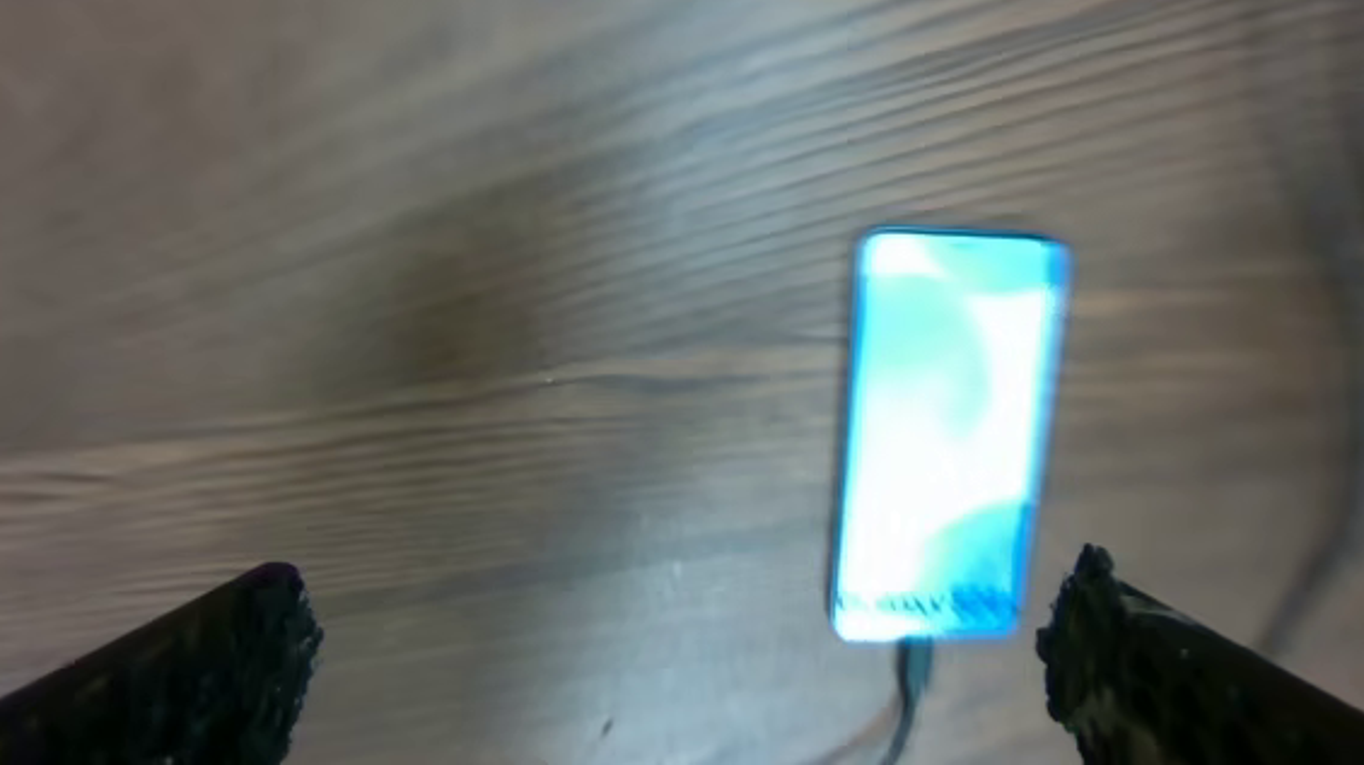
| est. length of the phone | 0.157 meters |
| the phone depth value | 0.284 meters |
